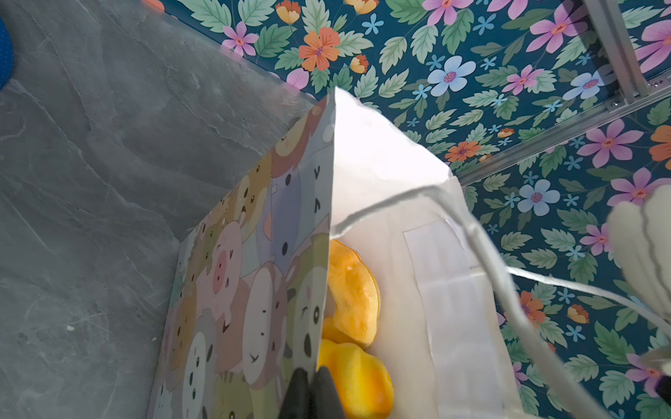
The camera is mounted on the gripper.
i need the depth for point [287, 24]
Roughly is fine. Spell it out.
four hundred seventy-nine millimetres

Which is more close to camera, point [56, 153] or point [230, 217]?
point [230, 217]

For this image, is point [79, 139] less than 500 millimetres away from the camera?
yes

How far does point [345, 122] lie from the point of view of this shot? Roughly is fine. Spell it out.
one hundred forty-three millimetres

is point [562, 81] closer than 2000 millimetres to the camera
yes

